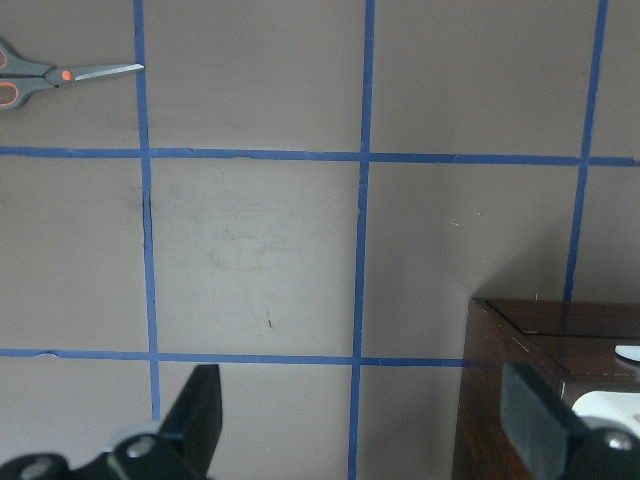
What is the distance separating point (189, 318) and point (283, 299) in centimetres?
11.1

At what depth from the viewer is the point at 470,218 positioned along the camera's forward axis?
516mm

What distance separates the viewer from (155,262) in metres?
0.526

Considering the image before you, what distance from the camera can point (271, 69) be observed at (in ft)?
1.639

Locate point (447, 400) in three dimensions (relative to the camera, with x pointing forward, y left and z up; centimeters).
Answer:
(54.5, -14.5, -19.0)

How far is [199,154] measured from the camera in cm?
50.9

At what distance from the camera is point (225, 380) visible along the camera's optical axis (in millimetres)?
543

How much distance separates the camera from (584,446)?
10.2cm

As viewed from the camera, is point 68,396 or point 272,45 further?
point 68,396

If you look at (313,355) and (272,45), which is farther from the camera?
(313,355)

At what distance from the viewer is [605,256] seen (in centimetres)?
52.1

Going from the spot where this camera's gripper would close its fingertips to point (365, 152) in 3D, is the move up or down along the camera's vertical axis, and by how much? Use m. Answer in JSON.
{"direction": "up", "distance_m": 0.153}

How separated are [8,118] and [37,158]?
0.172 ft

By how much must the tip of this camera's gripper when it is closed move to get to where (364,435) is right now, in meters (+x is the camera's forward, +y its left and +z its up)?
(0.390, -0.036, -0.175)

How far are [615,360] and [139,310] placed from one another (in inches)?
18.83

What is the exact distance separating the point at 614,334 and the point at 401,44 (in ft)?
1.181

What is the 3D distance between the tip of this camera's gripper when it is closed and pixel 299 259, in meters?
0.368

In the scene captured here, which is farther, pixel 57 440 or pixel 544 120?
pixel 57 440

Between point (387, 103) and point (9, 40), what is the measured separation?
1.362ft

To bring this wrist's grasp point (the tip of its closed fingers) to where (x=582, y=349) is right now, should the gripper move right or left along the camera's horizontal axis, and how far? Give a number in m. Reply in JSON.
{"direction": "right", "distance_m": 0.212}

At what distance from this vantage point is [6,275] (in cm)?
53.0

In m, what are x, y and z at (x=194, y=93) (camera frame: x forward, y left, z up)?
(0.503, 0.141, 0.158)

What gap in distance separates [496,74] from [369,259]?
0.793ft

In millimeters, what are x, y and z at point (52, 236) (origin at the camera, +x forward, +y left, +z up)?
(523, 308, 3)

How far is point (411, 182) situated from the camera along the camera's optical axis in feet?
1.678
